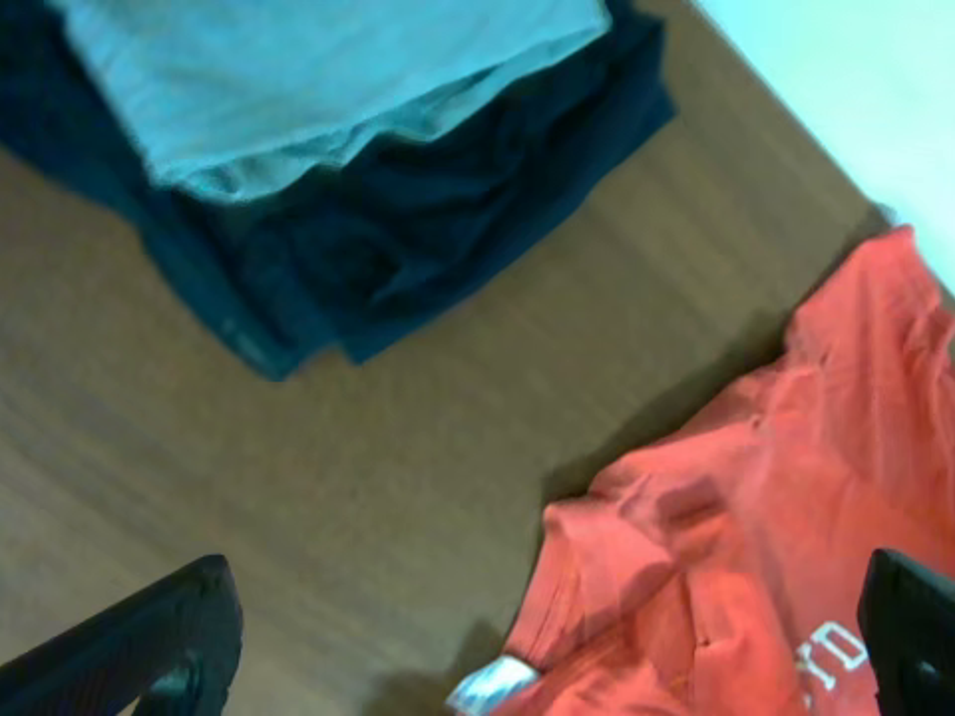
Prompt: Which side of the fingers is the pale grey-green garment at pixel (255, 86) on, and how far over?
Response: Left: 11.2 cm

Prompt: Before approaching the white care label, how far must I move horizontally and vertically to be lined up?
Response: Left: 2.3 cm / down: 20.8 cm

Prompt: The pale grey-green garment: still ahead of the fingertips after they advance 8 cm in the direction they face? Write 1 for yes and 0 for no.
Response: 1

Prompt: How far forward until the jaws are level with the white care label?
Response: 14.6 cm

